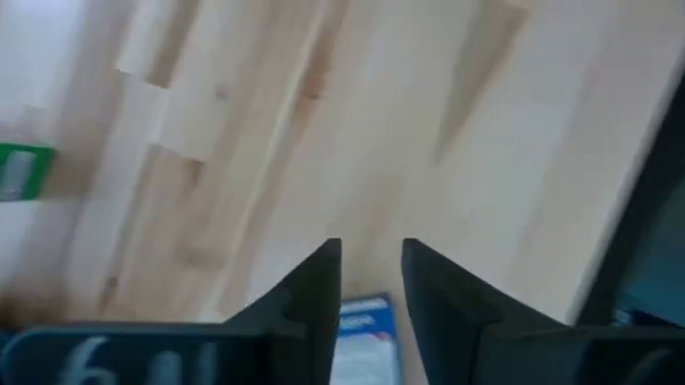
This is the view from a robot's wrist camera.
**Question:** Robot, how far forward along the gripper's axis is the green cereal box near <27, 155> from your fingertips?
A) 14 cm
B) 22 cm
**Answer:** A

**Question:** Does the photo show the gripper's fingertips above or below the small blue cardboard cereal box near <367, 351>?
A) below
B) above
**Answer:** B

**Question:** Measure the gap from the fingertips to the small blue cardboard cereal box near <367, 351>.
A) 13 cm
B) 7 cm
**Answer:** A

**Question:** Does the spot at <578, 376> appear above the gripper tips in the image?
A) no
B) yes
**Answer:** A

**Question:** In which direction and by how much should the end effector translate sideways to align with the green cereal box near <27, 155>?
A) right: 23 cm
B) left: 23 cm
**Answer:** B

